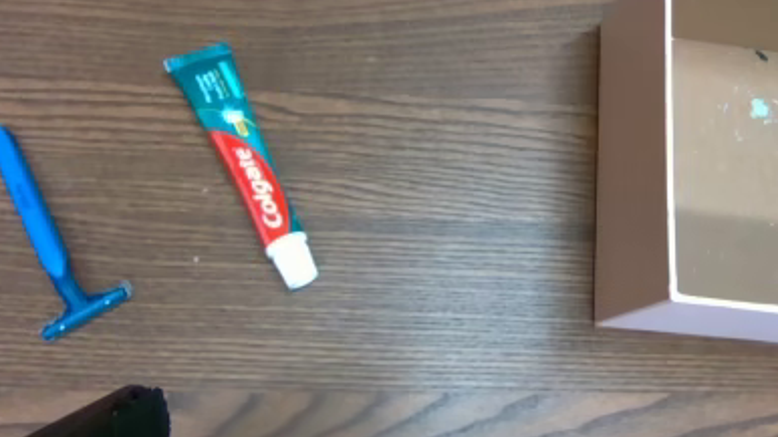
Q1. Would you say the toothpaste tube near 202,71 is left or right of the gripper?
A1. Left.

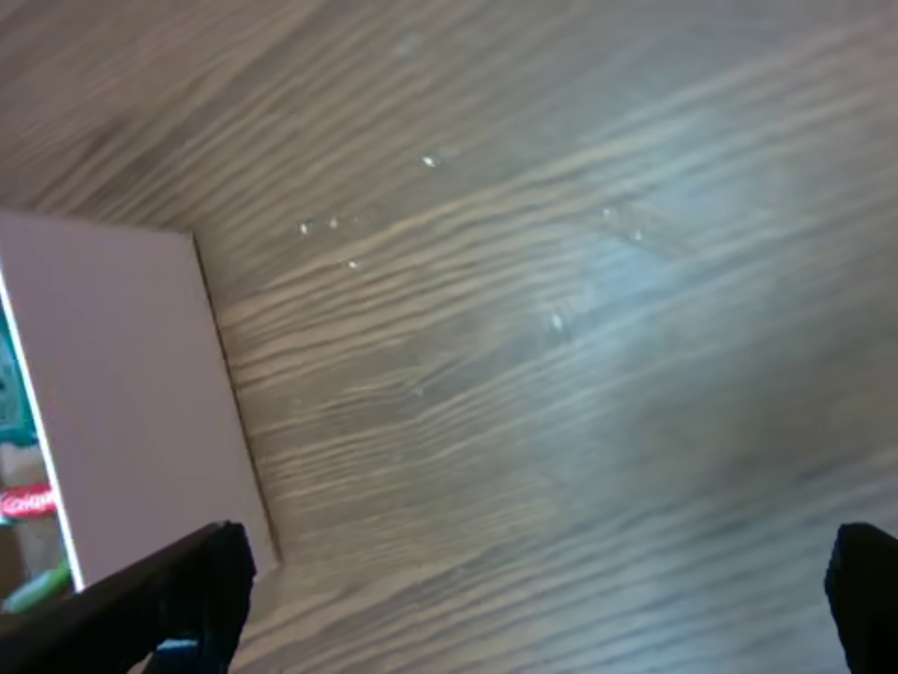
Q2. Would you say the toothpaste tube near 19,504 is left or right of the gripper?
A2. Left.

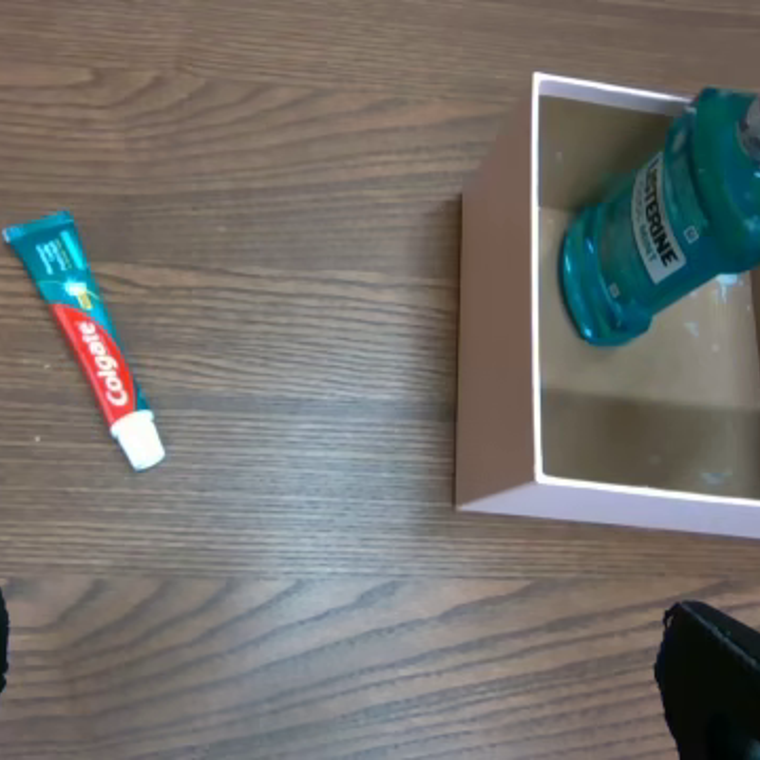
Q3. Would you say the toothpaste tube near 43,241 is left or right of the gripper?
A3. Left.

